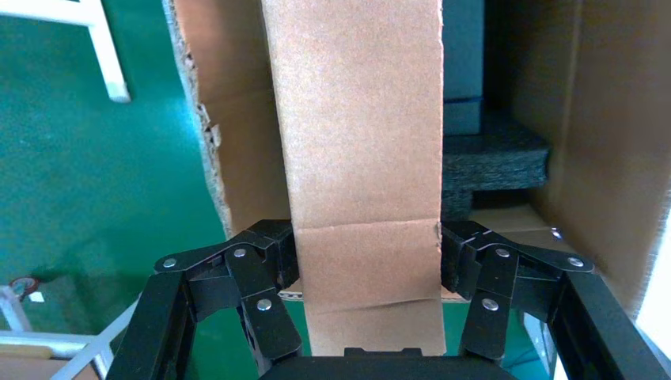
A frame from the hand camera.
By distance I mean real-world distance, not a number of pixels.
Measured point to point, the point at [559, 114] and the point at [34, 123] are 1666 mm apart.
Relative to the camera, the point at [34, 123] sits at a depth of 1284 mm.
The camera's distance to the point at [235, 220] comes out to 263 mm.
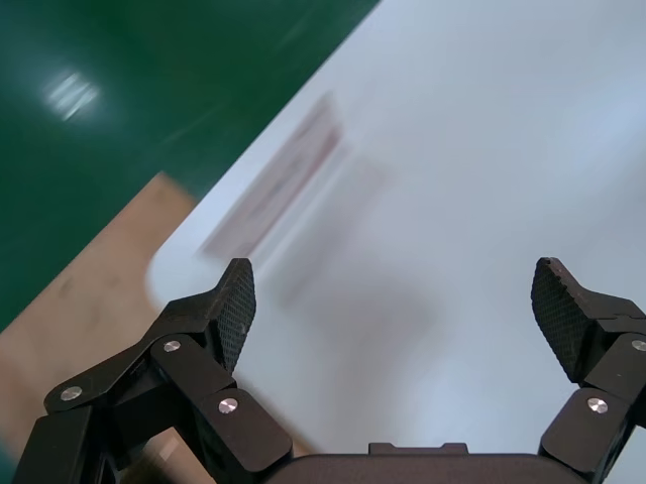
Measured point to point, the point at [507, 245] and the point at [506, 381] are 149 mm apart.
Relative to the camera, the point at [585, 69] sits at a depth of 495 mm.
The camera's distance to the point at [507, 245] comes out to 475 mm.
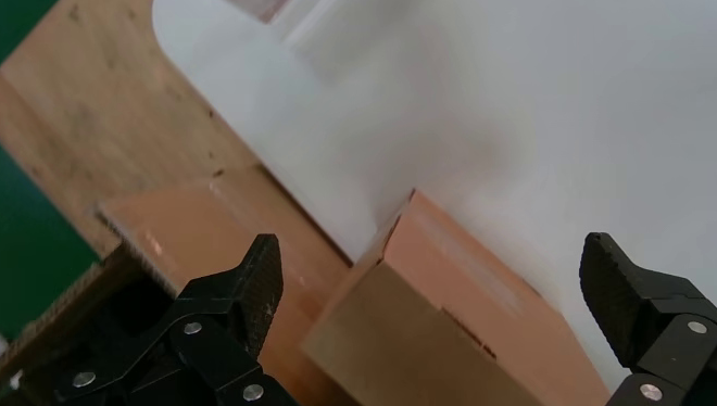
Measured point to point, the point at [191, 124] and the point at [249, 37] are 99 mm apart.
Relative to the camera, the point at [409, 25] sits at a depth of 388 mm.
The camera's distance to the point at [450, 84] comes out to 396 mm.
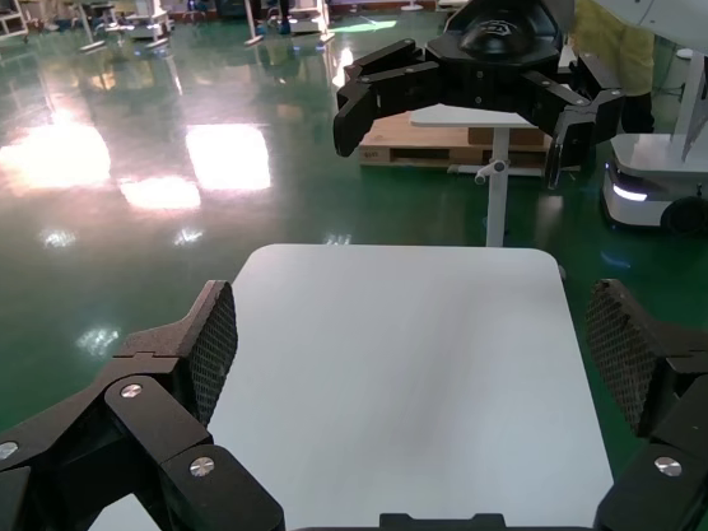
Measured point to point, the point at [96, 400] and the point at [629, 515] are 95 mm apart.
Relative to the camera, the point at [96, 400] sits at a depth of 109 mm.
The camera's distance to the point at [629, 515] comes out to 75 mm.
